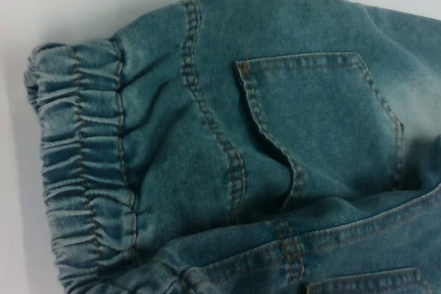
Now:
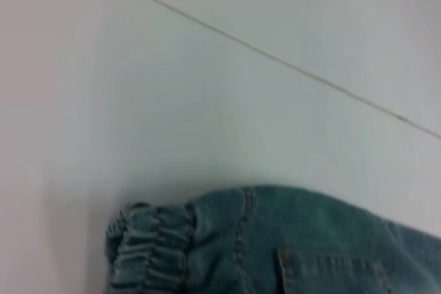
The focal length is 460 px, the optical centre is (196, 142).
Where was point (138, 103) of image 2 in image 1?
out of view
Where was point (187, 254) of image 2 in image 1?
[120, 93]
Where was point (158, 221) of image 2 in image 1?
[76, 62]
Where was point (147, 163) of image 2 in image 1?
out of view
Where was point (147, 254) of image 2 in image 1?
[73, 99]
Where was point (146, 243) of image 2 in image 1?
[68, 88]
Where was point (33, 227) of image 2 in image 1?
out of view
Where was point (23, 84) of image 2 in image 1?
out of view
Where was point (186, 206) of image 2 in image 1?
[110, 40]
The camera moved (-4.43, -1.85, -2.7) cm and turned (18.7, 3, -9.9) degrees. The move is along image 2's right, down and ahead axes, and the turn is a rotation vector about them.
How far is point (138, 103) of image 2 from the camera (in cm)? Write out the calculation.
Same point in image 1: out of view, so can't triangulate
Depth by eye ≈ 29.7 cm
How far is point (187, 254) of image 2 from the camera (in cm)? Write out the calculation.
Same point in image 1: (120, 93)
Lens distortion: small
Without the rotation = (120, 93) rotated by (-18.7, -3, 9.9) degrees = (90, 229)
Shift in x = 90 - 187 = -97 px
Pixels from centre = 90 - 196 = -106 px
Depth = (focal length * move right - pixels from centre * move ahead) / shift = (460 * (-4.43) - (-106) * (-2.7)) / (-97) = (-2037.8 - 286.2) / (-97) = -2324 / (-97) = 24.0 cm
